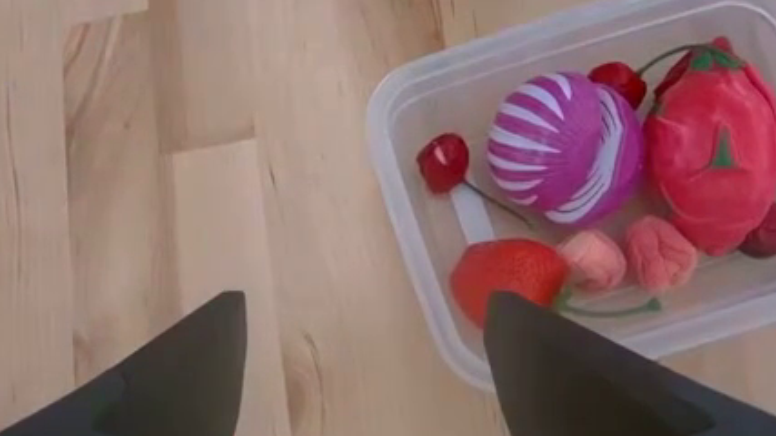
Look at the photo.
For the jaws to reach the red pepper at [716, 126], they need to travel thirteen centimetres to the right, one centimetre up and eleven centimetres forward.
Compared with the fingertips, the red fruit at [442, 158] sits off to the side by four centimetres to the right.
